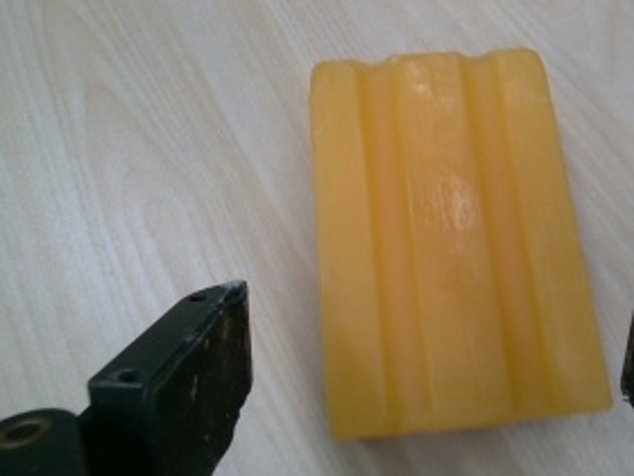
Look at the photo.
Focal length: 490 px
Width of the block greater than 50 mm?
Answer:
yes
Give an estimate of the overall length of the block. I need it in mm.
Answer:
End to end, the block spans about 106 mm.
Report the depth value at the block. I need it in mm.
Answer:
The block is at a depth of 133 mm.
